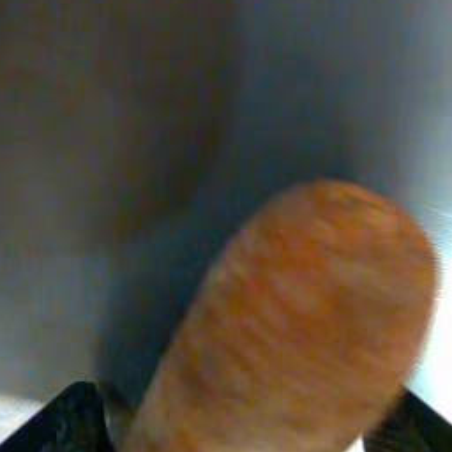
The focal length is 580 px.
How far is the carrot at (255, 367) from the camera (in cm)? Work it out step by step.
Physical size: about 2.9 cm
Edges: (181, 328), (368, 426)
Size in pixels = sqrt((368 - 181)^2 + (426 - 328)^2) = 211 px
Depth = focal length * physical size / size in pixels = 580 * 2.9 / 211 = 8.0 cm
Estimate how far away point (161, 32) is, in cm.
7.5
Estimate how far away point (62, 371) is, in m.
0.10
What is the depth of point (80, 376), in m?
0.10
